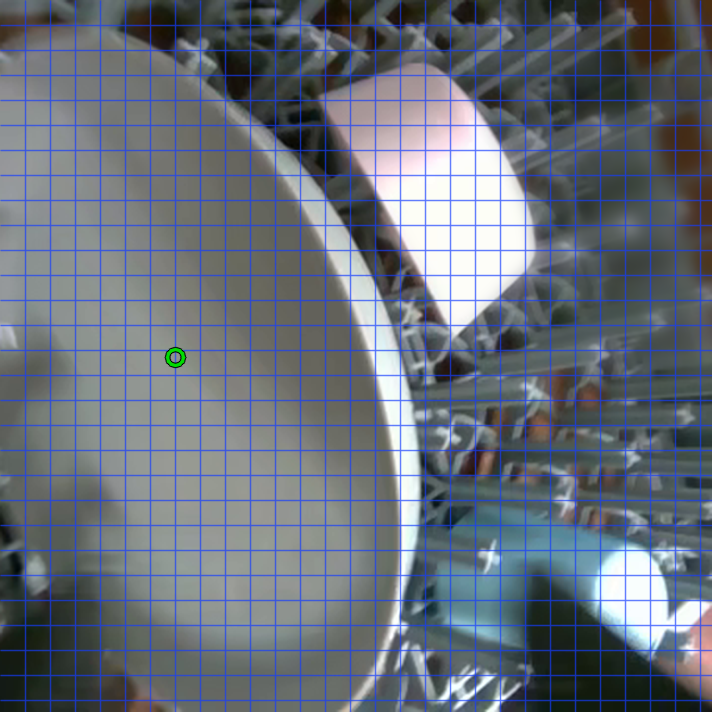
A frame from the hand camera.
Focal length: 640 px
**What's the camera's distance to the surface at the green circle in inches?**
about 7.2 in

